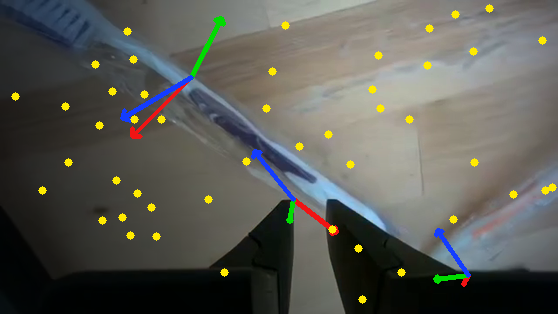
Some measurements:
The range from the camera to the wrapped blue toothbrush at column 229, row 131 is 0.122 m.
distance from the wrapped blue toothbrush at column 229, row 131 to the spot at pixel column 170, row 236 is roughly 0.061 m
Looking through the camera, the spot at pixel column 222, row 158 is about 0.126 m away.
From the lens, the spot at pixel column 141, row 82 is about 0.112 m away.
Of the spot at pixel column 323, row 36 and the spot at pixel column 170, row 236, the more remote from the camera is the spot at pixel column 170, row 236.
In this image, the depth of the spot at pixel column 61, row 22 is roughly 0.095 m.
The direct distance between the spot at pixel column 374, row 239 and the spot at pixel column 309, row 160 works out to 0.063 m.
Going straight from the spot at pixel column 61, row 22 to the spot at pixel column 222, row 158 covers 0.074 m.
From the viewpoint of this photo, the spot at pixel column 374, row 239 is 0.073 m away.
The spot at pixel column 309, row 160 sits 0.131 m from the camera.
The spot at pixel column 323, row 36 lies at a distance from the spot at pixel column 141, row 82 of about 0.075 m.
